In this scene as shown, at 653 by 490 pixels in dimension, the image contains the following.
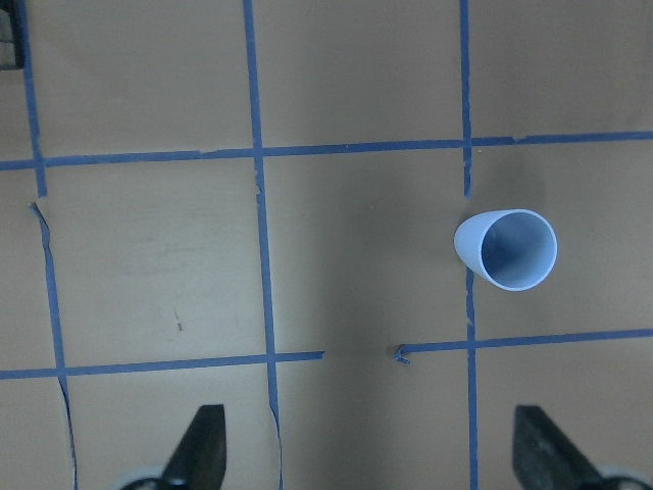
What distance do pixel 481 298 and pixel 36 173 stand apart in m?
0.526

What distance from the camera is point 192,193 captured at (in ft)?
1.746

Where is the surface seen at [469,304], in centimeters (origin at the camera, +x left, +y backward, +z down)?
(-16.8, -56.6, 6.9)

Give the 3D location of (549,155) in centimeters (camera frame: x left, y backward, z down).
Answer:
(-25.8, -55.4, -10.7)

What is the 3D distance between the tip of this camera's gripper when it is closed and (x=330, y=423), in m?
0.436

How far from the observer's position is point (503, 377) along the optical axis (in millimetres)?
576

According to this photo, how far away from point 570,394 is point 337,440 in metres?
0.294

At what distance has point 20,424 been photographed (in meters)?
0.545

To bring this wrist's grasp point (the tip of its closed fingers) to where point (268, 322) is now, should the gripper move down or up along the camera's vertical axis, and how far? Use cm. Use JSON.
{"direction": "down", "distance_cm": 3.0}

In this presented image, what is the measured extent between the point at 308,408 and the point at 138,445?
0.204 m

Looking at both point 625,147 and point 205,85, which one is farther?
point 625,147

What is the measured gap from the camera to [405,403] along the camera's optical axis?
572 mm

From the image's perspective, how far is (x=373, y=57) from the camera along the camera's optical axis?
530 mm

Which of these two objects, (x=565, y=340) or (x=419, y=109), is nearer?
(x=419, y=109)

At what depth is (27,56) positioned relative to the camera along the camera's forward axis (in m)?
0.507

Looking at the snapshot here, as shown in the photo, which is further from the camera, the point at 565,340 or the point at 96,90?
the point at 565,340

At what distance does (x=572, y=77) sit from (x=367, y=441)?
0.493 meters

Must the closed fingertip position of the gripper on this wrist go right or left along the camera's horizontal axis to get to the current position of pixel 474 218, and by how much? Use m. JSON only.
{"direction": "right", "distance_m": 0.146}

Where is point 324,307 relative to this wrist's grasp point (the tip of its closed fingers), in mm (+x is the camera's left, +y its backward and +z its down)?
(17, -394, 14)

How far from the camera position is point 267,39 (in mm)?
521

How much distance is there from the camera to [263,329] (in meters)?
0.552

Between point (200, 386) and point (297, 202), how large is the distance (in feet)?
0.797

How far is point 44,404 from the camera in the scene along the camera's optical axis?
54.4 centimetres

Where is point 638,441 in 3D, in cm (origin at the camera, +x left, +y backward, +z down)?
(-39.2, -59.6, 24.7)

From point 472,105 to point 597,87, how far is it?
150 millimetres
